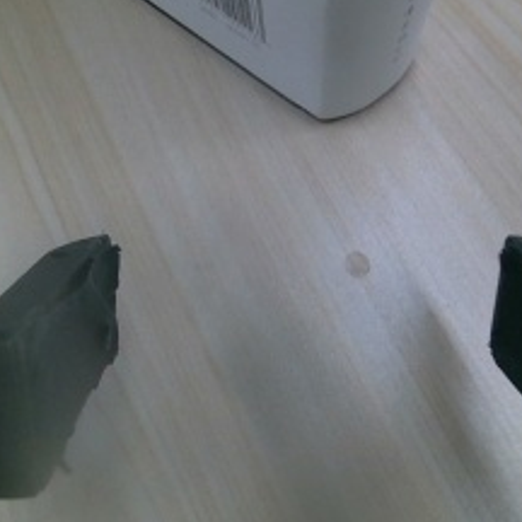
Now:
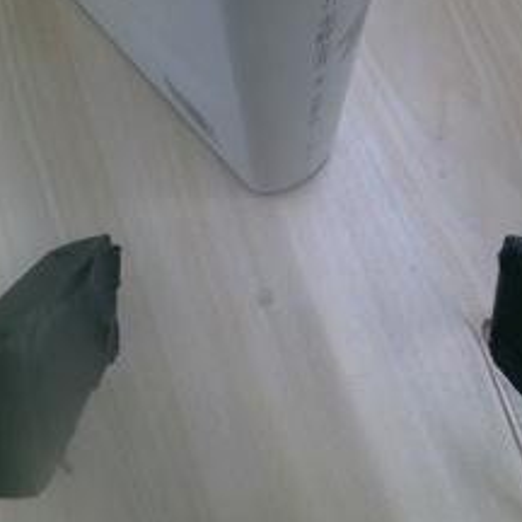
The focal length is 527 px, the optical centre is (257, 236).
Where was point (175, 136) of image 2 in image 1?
[194, 68]
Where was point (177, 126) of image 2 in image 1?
[196, 56]
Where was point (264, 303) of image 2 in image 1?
[356, 271]
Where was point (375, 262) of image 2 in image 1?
[509, 192]
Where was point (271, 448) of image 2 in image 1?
[408, 495]
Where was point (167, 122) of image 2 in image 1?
[182, 52]
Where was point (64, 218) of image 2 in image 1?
[50, 194]
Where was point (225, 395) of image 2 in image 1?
[320, 418]
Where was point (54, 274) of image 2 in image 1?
on the gripper
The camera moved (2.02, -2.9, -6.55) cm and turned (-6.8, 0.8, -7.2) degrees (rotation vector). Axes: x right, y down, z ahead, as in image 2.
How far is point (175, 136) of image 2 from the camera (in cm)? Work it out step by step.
Same point in image 1: (194, 68)
Lens distortion: small
With the camera's turn undone = (194, 68) rotated by (6.8, -0.8, 7.2) degrees = (210, -12)
Parallax in y = -12 − 136 = -148 px
Pixels from centre = -12 − 236 = -248 px
Depth = (focal length × move down − pixels from centre × move ahead) ÷ parallax = (527 × (-2.9) − (-248) × (-6.55)) ÷ (-148) = (-1528.3 − 1624.4) ÷ (-148) = -3152.7 ÷ (-148) = 21.3 cm
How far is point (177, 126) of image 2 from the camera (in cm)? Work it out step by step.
Same point in image 1: (196, 56)
Lens distortion: small
With the camera's turn undone = (196, 56) rotated by (6.8, -0.8, 7.2) degrees = (214, -25)
Parallax in y = -25 − 126 = -151 px
Pixels from centre = -25 − 236 = -261 px
Depth = (focal length × move down − pixels from centre × move ahead) ÷ parallax = (527 × (-2.9) − (-261) × (-6.55)) ÷ (-151) = (-1528.3 − 1709.55) ÷ (-151) = -3237.85 ÷ (-151) = 21.4 cm
